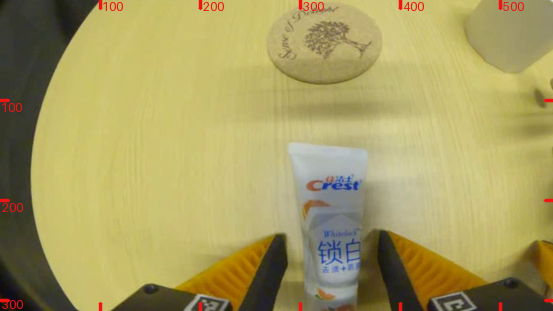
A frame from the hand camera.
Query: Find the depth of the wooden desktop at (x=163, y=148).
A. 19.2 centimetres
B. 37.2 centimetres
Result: A.
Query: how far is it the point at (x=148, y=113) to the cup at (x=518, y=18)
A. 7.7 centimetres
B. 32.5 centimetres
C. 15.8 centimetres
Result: B.
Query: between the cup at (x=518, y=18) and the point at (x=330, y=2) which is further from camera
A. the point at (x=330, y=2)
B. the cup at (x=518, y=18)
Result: A.
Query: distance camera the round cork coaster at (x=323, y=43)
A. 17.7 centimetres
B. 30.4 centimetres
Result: A.
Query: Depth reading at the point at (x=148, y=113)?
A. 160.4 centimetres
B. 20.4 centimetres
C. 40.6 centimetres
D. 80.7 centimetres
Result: B.
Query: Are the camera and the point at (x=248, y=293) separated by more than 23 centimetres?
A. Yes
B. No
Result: B.
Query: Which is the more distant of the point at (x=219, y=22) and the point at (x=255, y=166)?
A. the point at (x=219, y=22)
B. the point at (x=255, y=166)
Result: A.
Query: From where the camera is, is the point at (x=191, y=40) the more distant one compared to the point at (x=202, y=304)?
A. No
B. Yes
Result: B.
